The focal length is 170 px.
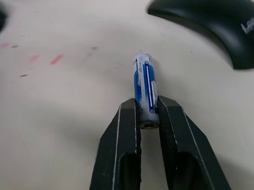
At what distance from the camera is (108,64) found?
129mm

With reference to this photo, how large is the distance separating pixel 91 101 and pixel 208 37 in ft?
0.36

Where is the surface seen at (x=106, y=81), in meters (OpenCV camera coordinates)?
(-0.015, -0.010, 0.121)

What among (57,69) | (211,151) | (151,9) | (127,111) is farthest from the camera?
(151,9)

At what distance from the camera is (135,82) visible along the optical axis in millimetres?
107

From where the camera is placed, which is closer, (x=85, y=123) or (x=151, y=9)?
(x=85, y=123)

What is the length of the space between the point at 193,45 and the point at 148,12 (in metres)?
0.06

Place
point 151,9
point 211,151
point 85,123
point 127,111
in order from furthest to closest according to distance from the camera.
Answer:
point 151,9 → point 85,123 → point 127,111 → point 211,151

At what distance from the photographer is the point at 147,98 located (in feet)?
0.31

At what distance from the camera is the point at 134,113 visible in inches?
3.06

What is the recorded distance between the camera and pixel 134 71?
116 millimetres

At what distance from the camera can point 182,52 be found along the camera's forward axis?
5.11 inches

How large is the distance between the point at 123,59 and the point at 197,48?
0.06m

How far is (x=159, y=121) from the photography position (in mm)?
85

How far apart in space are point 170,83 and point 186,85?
0.01 m

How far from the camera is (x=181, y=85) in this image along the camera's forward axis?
11.4 centimetres

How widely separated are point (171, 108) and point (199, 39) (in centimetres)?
8.8

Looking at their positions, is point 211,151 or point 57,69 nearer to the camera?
point 211,151

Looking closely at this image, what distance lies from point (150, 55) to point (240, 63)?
6.7 cm

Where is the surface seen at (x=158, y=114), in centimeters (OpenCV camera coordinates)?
(1.7, 1.0, 8.8)

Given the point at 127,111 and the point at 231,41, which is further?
the point at 231,41

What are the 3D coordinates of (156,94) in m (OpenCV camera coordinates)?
(0.018, -0.001, 0.100)

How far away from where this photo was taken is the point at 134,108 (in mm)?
83
